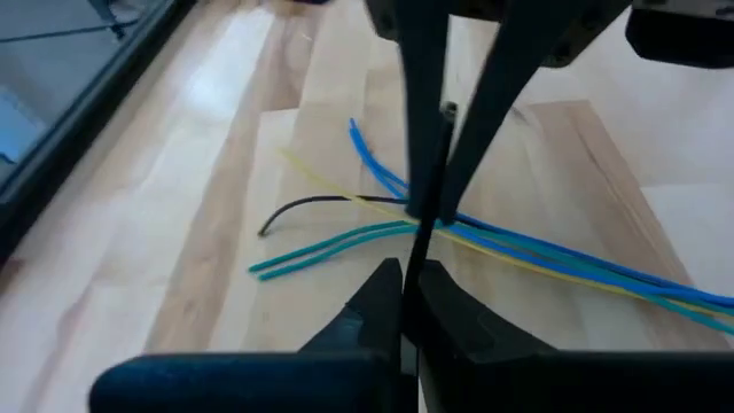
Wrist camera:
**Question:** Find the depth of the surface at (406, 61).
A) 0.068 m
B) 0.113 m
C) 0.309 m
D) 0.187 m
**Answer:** B

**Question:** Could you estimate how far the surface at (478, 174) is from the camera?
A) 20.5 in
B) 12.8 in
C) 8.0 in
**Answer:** C

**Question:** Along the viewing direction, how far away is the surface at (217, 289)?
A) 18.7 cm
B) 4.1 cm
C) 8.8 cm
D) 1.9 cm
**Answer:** A

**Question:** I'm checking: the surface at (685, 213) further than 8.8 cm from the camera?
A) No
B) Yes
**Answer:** B

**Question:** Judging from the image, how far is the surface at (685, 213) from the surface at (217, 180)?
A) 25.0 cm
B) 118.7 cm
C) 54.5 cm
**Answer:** A

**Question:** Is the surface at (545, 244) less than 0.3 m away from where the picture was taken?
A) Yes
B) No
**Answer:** A

